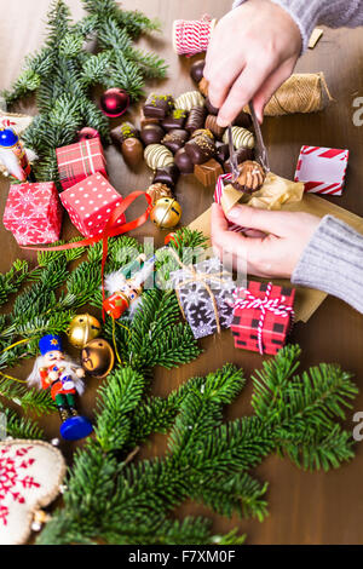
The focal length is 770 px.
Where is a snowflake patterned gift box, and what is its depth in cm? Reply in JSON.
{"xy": [205, 296], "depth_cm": 76.4}
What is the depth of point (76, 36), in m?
0.99
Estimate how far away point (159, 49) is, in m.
1.02
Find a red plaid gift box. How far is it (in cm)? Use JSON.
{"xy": [263, 316], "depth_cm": 74.1}
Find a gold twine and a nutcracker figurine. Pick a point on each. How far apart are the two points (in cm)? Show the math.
Gold twine: pixel (299, 95), depth ≈ 90.5 cm
Nutcracker figurine: pixel (61, 385), depth ≈ 74.0 cm
Offset in the image plane ≈ 40.8 cm
Depth offset = 90.5 - 74.0 = 16.5 cm
Straight-line distance = sqrt(offset in the image plane^2 + depth offset^2) = sqrt(40.8^2 + 16.5^2) = 44.0 cm
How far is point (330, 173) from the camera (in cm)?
86.2
